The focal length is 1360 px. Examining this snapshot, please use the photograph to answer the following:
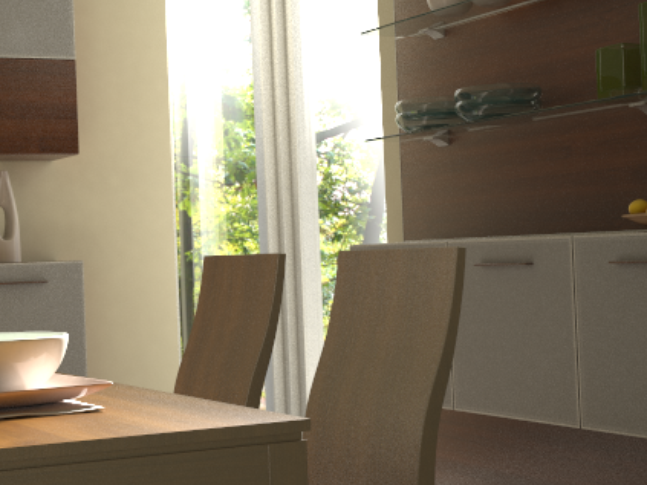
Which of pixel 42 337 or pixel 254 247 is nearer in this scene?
pixel 42 337

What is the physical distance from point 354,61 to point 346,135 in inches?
12.9

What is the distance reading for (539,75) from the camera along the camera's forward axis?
4.74 meters

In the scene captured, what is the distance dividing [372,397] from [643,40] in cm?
201

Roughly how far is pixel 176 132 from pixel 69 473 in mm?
4670

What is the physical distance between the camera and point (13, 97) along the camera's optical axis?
540cm

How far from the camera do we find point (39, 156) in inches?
219

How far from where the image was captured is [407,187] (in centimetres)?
543

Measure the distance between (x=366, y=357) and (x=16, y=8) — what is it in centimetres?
345

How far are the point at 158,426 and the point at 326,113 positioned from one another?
4505 millimetres

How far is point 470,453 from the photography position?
514cm

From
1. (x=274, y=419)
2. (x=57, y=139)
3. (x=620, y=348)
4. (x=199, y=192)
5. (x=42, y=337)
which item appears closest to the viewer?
(x=274, y=419)

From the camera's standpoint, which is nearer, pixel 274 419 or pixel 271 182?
pixel 274 419

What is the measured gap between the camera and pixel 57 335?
207 cm

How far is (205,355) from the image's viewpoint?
117 inches

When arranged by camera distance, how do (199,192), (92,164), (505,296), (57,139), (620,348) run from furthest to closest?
(199,192), (92,164), (57,139), (505,296), (620,348)

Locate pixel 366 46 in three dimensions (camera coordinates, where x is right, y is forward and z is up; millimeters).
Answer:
(181, 5941, 849)

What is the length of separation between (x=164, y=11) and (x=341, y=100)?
90cm

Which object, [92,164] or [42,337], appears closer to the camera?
[42,337]

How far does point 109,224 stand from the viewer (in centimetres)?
597

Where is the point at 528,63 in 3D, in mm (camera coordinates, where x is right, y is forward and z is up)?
(697, 4781, 616)

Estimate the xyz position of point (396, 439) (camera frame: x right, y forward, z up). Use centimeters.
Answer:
(12, 231, -33)

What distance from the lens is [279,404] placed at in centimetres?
650
